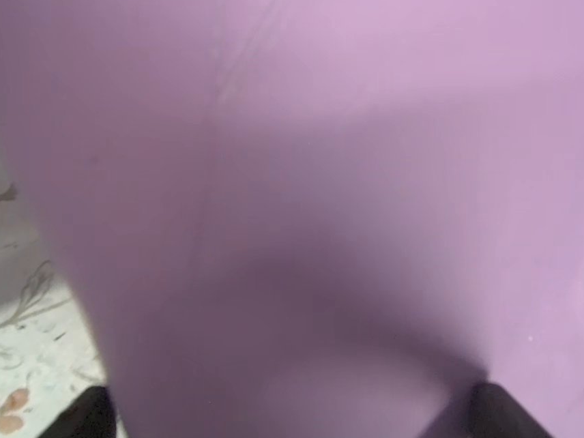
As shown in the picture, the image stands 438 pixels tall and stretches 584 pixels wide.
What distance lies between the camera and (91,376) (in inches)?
5.34

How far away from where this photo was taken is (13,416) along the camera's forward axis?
0.128 m

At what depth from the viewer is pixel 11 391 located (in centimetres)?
12.6

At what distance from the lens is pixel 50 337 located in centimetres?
12.7
